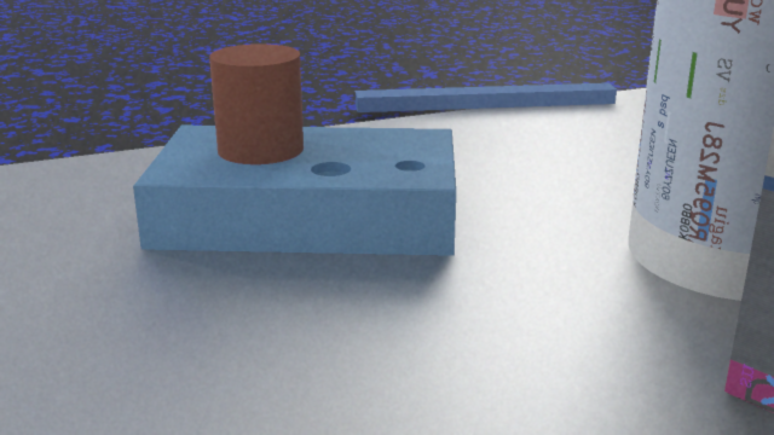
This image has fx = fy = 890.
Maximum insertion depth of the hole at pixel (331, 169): 3 mm
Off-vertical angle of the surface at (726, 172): 0°
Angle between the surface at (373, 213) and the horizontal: 90°
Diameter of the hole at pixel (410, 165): 10 mm
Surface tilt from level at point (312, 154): 0°
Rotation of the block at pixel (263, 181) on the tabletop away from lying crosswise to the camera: 2°
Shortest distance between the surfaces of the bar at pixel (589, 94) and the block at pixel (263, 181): 88 mm
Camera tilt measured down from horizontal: 24°
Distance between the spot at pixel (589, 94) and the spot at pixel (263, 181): 206 mm
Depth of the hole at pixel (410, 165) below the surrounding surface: 3 mm
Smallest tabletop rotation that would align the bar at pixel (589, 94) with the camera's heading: 84°
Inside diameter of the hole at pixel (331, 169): 13 mm
